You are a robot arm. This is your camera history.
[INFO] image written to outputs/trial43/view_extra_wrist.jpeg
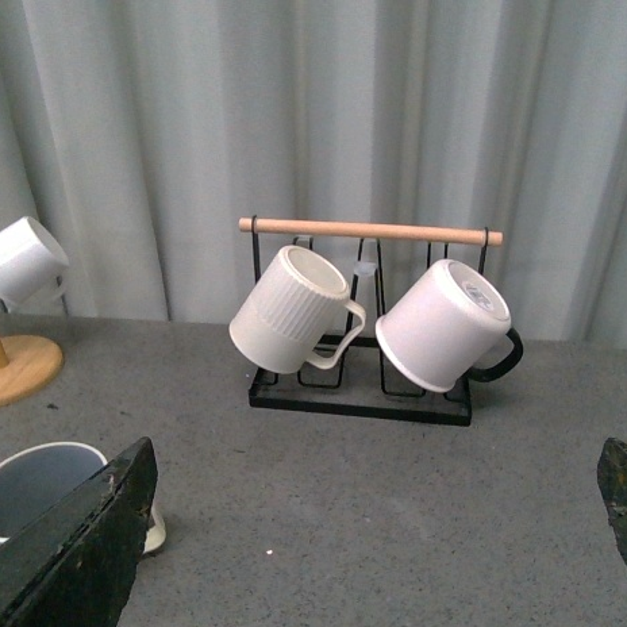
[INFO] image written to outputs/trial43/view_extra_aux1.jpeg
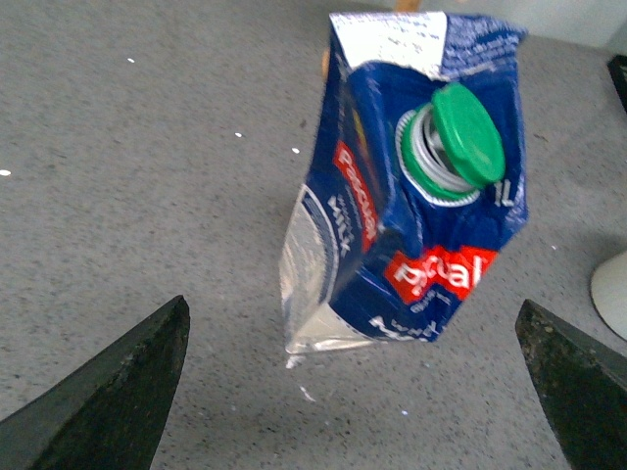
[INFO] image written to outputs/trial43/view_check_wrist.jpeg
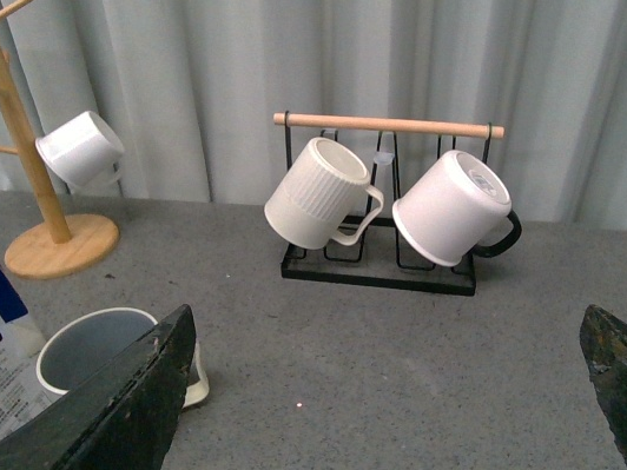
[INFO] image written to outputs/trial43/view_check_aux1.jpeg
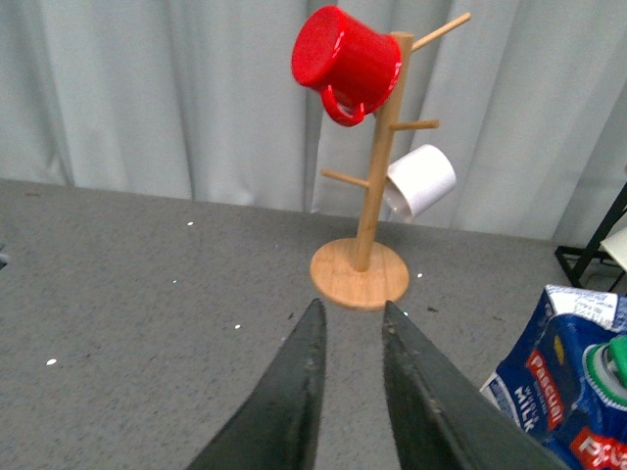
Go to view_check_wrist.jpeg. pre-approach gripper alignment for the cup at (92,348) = 0.207 metres to the left; 0.212 metres down
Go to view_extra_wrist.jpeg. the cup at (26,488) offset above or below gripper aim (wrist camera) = 0.209 metres down
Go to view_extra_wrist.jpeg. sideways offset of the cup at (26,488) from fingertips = 0.213 metres to the left
